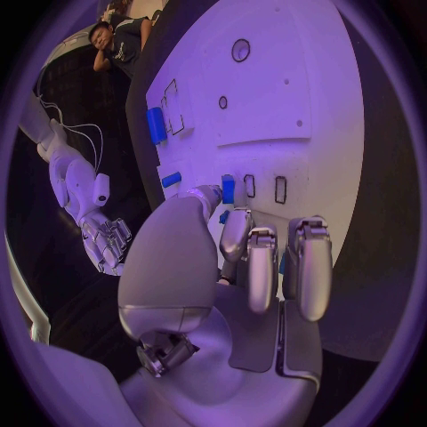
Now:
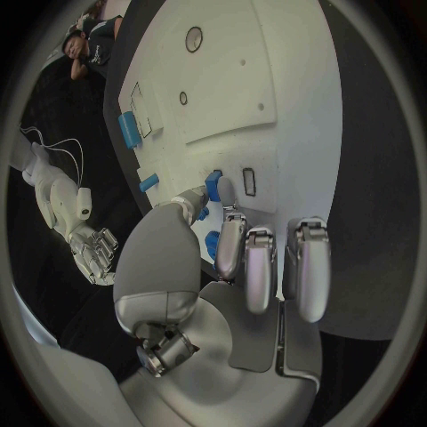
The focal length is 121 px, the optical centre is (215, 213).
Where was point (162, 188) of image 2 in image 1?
[184, 187]
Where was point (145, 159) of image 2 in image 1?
[168, 157]
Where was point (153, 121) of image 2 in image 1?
[185, 120]
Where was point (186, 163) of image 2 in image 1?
[215, 165]
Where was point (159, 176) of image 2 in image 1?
[182, 175]
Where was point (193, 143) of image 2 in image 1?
[226, 147]
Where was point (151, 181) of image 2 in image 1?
[173, 179]
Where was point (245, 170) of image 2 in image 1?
[278, 178]
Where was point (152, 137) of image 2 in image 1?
[180, 136]
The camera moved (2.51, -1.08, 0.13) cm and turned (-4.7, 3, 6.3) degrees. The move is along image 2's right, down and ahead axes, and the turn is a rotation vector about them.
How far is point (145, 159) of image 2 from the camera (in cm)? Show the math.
Same point in image 1: (168, 157)
Lens distortion: too large to triangulate
Depth ≈ 22.4 cm
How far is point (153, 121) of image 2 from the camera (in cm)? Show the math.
Same point in image 1: (185, 120)
Lens distortion: too large to triangulate
Depth ≈ 13.7 cm
